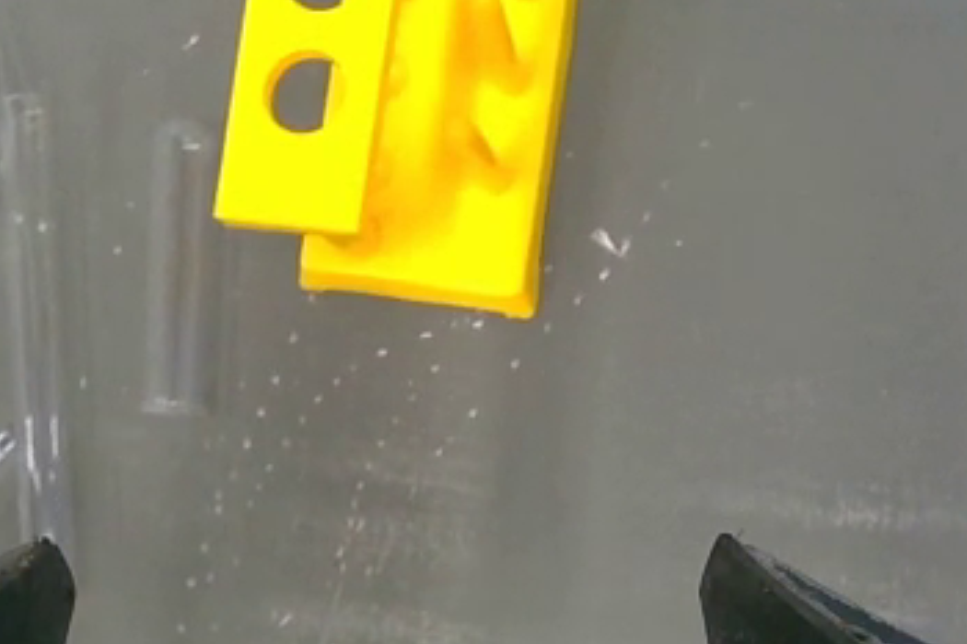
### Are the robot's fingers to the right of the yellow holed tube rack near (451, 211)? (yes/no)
no

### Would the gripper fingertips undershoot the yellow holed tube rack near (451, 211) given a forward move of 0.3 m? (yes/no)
no

